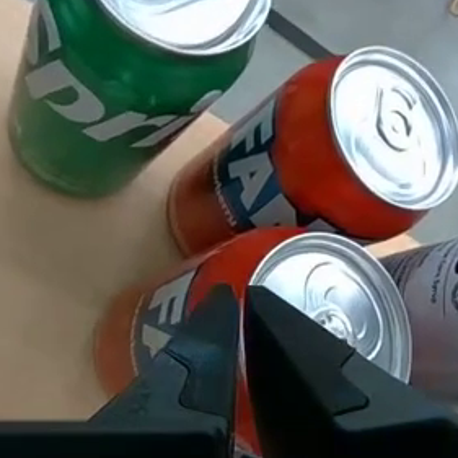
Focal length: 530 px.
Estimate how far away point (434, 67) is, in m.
1.944
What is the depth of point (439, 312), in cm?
14.9
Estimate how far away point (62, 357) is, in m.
0.222
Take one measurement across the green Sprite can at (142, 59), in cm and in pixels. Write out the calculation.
Actual span ~ 6.1 cm
Edges: (29, 32), (233, 82)
Span in the image = sqrt((233 - 29)**2 + (82 - 32)**2) = 210 px
